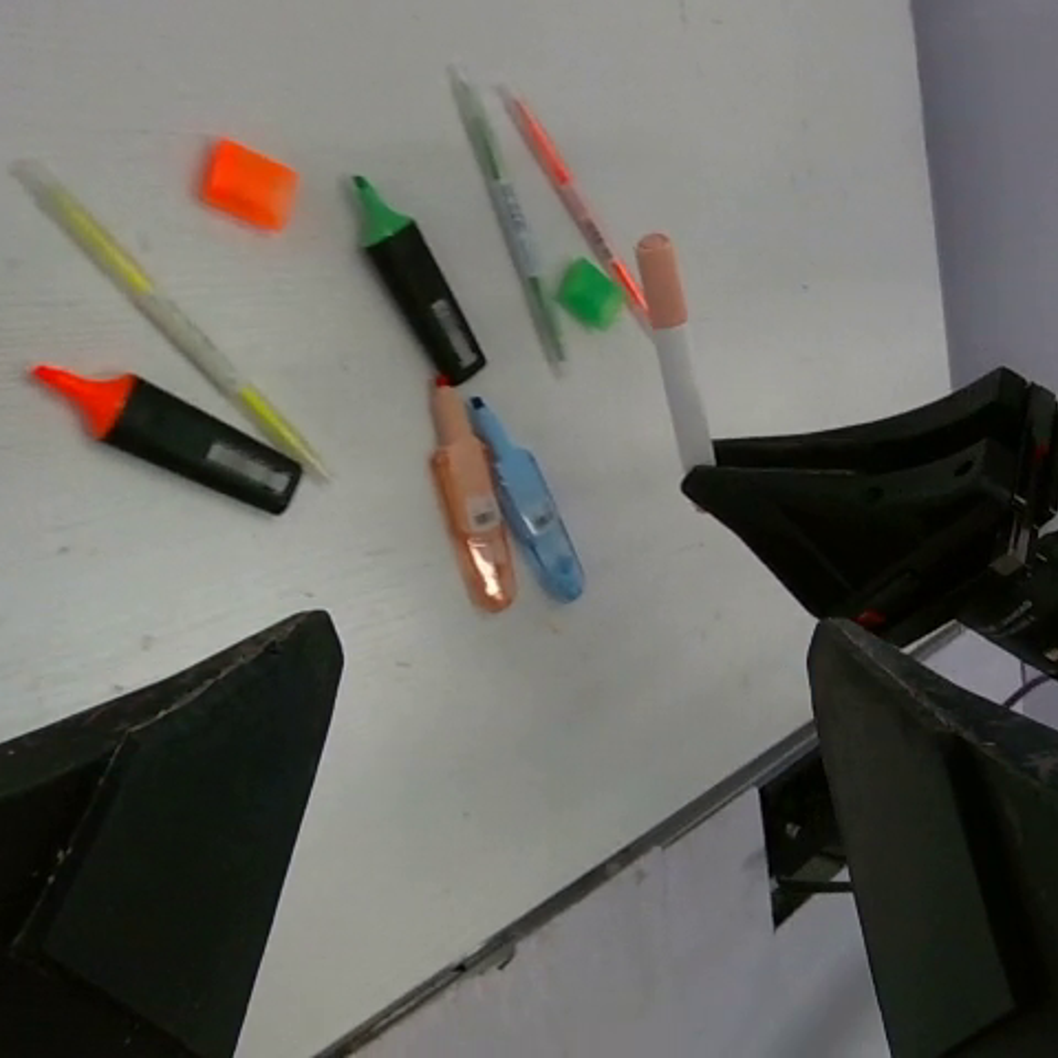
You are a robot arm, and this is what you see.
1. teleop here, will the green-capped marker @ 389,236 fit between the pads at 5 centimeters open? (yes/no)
yes
